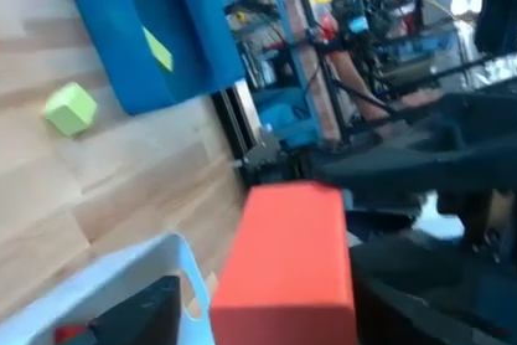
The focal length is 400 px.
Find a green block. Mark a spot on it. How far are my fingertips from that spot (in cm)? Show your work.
Where the fingertips would meet: pixel (274, 297), depth ≈ 11.0 cm
Green block: pixel (70, 109), depth ≈ 35.5 cm
Forward = object depth - fingertip depth = 35.5 - 11.0 = 24.5 cm
Right of the fingertips ≈ -15.8 cm
Down from the fingertips ≈ -12.3 cm
Distance = √(forward² + right² + down²) = √(24.5² + (-15.8)² + (-12.3)²) = 31.6 cm
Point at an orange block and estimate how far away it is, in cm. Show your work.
Pixel: (282, 309)
Opposite edges: (215, 297), (351, 293)
Size in the image = √((351 - 215)² + (297 - 293)²) = 136 px
Physical size ≈ 2.9 cm
Depth = focal length · physical size / size in the image = 400 · 2.9 / 136 = 8.5 cm
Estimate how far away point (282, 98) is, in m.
2.097
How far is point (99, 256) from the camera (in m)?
0.385
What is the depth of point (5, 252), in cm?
30.4
